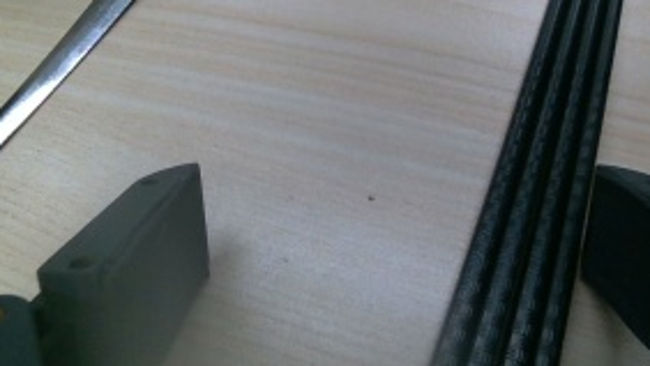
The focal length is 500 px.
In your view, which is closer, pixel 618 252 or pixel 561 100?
pixel 618 252

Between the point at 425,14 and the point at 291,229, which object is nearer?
the point at 291,229

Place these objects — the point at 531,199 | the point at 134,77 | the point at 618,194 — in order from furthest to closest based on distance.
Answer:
1. the point at 134,77
2. the point at 531,199
3. the point at 618,194

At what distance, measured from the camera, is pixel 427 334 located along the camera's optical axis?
9.7 cm

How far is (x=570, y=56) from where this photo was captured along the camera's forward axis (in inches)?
4.85

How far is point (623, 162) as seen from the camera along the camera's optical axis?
0.366 ft

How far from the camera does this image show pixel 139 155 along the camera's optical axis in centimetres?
11.9

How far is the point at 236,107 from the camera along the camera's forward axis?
4.87 inches

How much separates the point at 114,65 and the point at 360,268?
0.273ft

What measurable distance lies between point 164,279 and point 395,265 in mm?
48

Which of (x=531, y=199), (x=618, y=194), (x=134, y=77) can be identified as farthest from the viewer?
(x=134, y=77)

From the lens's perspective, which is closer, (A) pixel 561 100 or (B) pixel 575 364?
(B) pixel 575 364

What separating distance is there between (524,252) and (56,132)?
11.1 centimetres

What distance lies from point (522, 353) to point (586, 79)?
0.070 meters

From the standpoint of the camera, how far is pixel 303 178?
0.114 metres

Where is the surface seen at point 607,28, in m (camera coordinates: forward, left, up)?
(0.126, -0.075, 0.041)

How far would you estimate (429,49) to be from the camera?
0.129m

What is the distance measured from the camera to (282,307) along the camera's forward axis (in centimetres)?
10.1

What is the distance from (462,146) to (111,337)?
0.275 ft

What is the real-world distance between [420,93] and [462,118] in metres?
0.012

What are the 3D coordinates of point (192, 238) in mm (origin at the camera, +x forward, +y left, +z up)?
(85, 22, -9)

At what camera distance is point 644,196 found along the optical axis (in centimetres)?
7.4

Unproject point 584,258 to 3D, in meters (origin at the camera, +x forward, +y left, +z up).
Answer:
(0.099, -0.053, -0.015)
